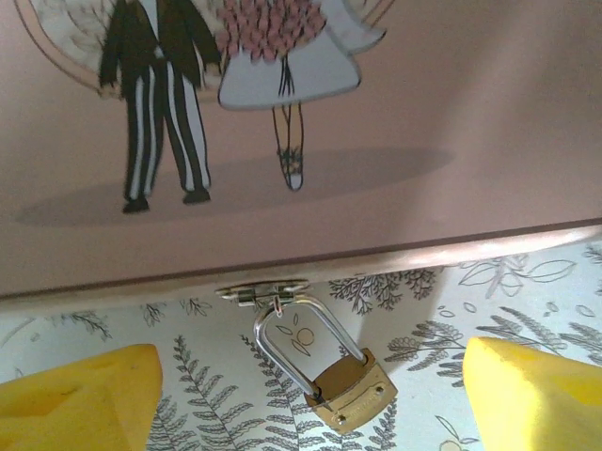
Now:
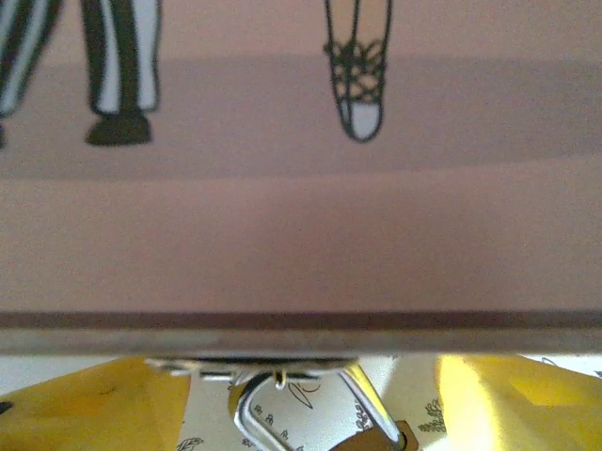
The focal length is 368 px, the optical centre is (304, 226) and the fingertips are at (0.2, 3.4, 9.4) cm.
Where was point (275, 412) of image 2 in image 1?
[284, 350]
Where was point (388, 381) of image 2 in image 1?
[359, 331]
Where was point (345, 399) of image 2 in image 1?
[332, 346]
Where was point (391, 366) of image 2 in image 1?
[361, 321]
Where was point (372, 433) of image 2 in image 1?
[347, 358]
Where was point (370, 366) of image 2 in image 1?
[346, 322]
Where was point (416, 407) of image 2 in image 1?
[379, 345]
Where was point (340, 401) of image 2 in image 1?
[328, 348]
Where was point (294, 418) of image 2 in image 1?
[299, 364]
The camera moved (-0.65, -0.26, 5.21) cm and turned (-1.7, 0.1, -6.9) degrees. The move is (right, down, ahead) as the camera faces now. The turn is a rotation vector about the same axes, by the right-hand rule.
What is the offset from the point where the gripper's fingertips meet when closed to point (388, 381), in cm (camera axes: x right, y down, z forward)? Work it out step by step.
Match in image 1: (359, 331)
Lens distortion: small
Corrected for the turn = (359, 331) rotated by (1.7, -0.1, 6.9) degrees = (346, 325)
Disparity in y = 325 - 381 = -56 px
Pixels from centre = 325 - 226 = 99 px
Depth = (focal length * move down - pixels from centre * move ahead) / disparity = (368 * (-0.26) - 99 * 5.21) / (-56) = (-95.68 - 515.79) / (-56) = -611.47 / (-56) = 10.9 cm
Right of the camera = (x - centre x) * depth / focal length = (388 - 304) * 10.9 / 368 = 2.5 cm
Down from the camera = (y - centre y) * depth / focal length = (381 - 226) * 10.9 / 368 = 4.6 cm
Offset = (right, down, depth) - fingertips = (2.5, 4.6, 10.9) - (0.2, 3.4, 9.4) = (2.3, 1.2, 1.5) cm
Is that point where the fingertips would close? maybe
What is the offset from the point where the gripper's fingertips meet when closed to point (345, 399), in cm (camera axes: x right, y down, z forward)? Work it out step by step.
Match in image 1: (332, 346)
Lens distortion: small
Corrected for the turn = (332, 346) rotated by (1.7, -0.1, 6.9) degrees = (317, 336)
Disparity in y = 336 - 399 = -63 px
Pixels from centre = 336 - 226 = 110 px
Depth = (focal length * move down - pixels from centre * move ahead) / disparity = (368 * (-0.26) - 110 * 5.21) / (-63) = (-95.68 - 573.1) / (-63) = -668.78 / (-63) = 10.6 cm
Right of the camera = (x - centre x) * depth / focal length = (345 - 304) * 10.6 / 368 = 1.2 cm
Down from the camera = (y - centre y) * depth / focal length = (399 - 226) * 10.6 / 368 = 5.0 cm
Offset = (right, down, depth) - fingertips = (1.2, 5.0, 10.6) - (0.2, 3.4, 9.4) = (1.0, 1.6, 1.2) cm
Is that point where the fingertips would close? no
